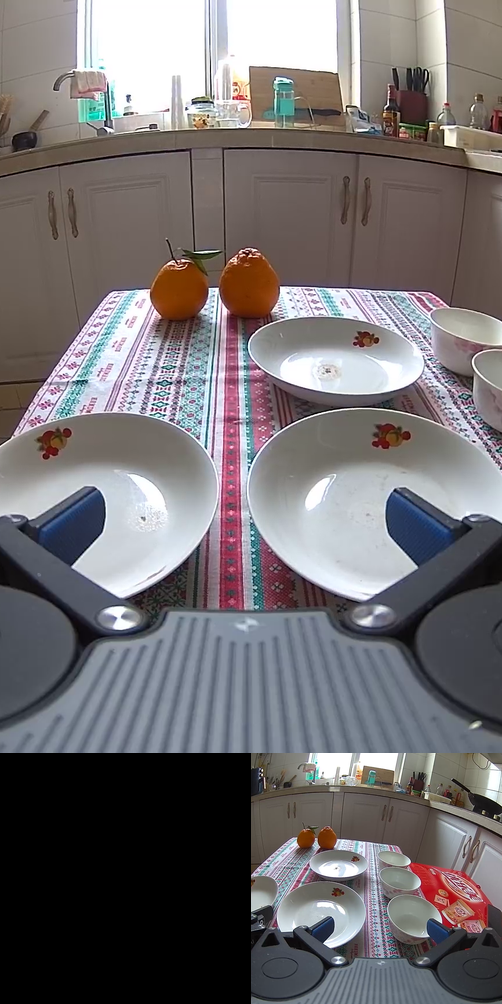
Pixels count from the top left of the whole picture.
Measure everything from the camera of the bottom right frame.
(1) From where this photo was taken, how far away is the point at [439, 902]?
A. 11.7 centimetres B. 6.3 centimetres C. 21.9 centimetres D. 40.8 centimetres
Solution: D. 40.8 centimetres
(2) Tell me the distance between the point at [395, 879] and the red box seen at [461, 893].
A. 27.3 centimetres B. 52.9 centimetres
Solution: A. 27.3 centimetres
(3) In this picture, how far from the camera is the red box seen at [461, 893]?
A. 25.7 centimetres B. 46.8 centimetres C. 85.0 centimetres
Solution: B. 46.8 centimetres
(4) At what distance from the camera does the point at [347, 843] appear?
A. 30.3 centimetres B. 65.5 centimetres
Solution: B. 65.5 centimetres
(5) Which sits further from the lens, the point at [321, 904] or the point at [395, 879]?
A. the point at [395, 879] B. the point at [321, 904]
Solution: A. the point at [395, 879]
